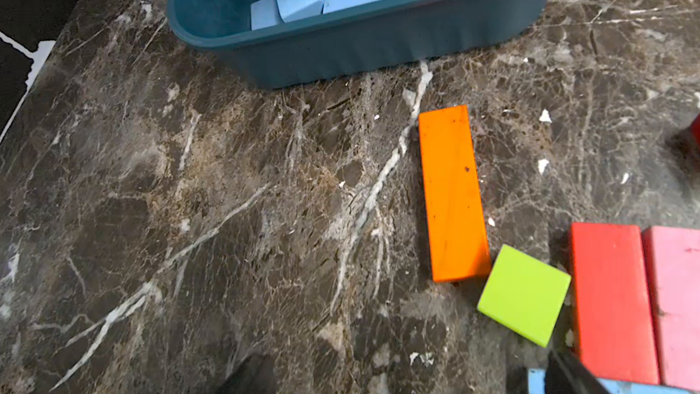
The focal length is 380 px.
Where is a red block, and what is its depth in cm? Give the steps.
Pixel: (612, 317)
Endpoints: (575, 308), (649, 299)
Span in pixels = sqrt((649 - 575)^2 + (308 - 299)^2) = 75 px
Real span: about 3.0 cm
Distance = focal length * real span / span in pixels = 380 * 3.0 / 75 = 15.2 cm
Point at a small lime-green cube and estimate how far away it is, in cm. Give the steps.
Pixel: (526, 286)
Endpoints: (509, 327), (540, 262)
Span in pixels = sqrt((540 - 509)^2 + (327 - 262)^2) = 72 px
Real span: about 2.9 cm
Distance = focal length * real span / span in pixels = 380 * 2.9 / 72 = 15.3 cm
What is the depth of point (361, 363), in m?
0.193
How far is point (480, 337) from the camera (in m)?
0.184
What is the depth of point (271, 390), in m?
0.096
